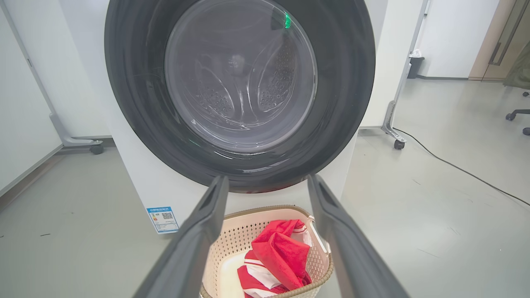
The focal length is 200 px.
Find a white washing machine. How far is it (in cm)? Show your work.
Location: (232, 79)
Endpoints: (105, 116), (362, 116)
Apparent span = 362 - 105 = 257 px
Real span ~ 54.2 cm
Depth = focal length * real span / apparent span = 200 * 54.2 / 257 = 42.2 cm
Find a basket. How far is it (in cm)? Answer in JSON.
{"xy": [221, 284], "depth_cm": 49.2}
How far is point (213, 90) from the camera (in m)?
0.462
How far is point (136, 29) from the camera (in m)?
0.338
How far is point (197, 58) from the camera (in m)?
0.420
